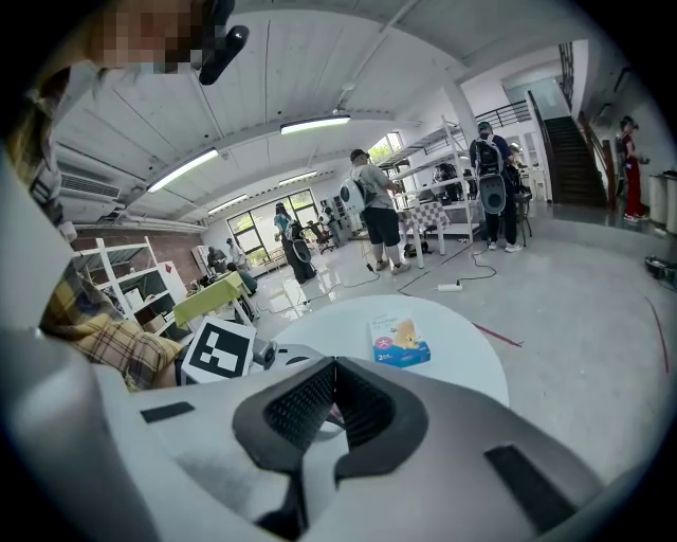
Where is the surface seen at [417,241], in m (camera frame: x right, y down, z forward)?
(0.954, -0.422, 1.794)

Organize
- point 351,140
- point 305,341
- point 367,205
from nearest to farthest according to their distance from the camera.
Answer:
point 305,341, point 367,205, point 351,140

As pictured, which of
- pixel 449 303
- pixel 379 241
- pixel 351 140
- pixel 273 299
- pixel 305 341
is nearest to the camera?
pixel 305 341

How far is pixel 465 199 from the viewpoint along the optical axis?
1.855 meters

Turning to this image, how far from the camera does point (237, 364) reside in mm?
134

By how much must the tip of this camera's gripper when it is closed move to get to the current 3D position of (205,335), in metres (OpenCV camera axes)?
(-0.133, 0.009, 0.029)

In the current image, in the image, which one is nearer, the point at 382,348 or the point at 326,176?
the point at 382,348

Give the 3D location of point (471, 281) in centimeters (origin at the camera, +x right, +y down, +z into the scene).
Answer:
(130.3, 4.1, 130.4)

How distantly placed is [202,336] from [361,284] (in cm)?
206.0

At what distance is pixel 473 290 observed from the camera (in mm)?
1182

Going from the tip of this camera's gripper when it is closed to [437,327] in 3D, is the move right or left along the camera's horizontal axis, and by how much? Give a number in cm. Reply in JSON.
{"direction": "right", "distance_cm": 19.1}

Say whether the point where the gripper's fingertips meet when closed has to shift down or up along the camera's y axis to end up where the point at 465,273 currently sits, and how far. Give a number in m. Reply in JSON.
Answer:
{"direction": "up", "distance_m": 0.087}

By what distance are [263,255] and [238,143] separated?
11.475 feet

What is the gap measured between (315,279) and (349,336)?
2709 mm

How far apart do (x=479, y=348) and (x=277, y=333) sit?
1835 mm

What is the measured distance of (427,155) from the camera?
6.236 metres

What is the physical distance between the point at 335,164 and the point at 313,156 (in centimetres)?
101.5

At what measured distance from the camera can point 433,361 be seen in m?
0.212

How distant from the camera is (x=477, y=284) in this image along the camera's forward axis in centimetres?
122.2

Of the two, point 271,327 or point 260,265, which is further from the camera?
point 260,265

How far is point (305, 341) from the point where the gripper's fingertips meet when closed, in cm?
28.6

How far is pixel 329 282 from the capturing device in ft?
8.696

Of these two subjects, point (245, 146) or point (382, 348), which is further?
point (245, 146)

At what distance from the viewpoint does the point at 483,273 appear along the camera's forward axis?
130.4 cm

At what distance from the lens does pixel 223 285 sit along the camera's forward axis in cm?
152.2

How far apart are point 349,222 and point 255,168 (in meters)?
3.510

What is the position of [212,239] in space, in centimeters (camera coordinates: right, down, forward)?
(-406.3, -119.5, 430.7)
